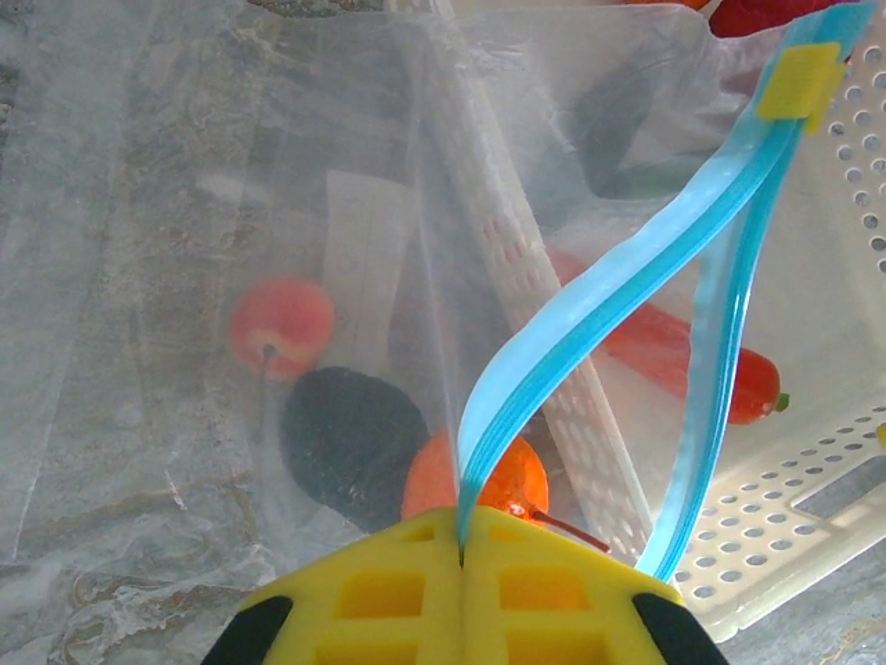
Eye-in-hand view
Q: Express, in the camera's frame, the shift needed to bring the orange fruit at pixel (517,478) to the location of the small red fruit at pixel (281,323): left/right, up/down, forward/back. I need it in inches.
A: left by 4.1; up by 2.3; forward by 2.1
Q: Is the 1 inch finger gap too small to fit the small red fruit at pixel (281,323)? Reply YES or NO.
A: YES
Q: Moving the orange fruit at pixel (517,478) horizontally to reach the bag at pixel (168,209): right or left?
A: left
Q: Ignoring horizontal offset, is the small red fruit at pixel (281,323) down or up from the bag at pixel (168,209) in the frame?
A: down
